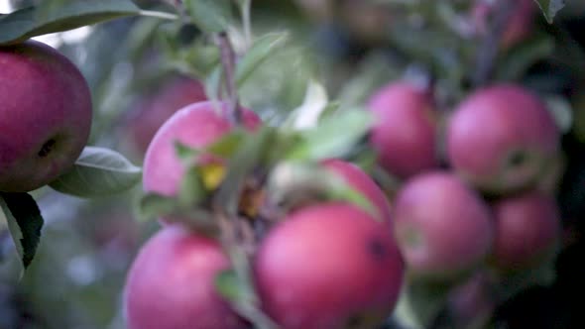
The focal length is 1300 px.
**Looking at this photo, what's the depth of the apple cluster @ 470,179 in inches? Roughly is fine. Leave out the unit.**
42

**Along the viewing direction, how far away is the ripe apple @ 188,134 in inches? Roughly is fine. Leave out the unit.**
27

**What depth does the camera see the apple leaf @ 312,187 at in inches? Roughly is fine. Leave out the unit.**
25

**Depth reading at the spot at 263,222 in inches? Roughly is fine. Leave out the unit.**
26

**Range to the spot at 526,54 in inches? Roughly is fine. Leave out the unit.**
45

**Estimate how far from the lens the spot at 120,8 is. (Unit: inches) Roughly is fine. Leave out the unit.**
28

